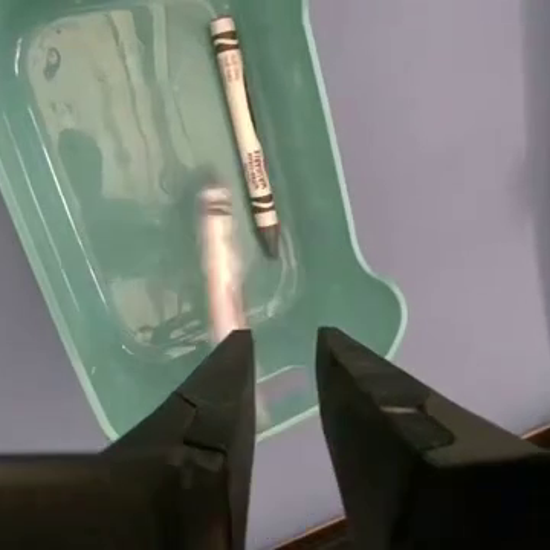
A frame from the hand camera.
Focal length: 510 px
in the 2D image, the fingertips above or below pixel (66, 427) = above
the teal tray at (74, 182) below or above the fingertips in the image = above
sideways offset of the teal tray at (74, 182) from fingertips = 66 mm left
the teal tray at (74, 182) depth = 177 mm
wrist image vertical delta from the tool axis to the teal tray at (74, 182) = 24 mm up
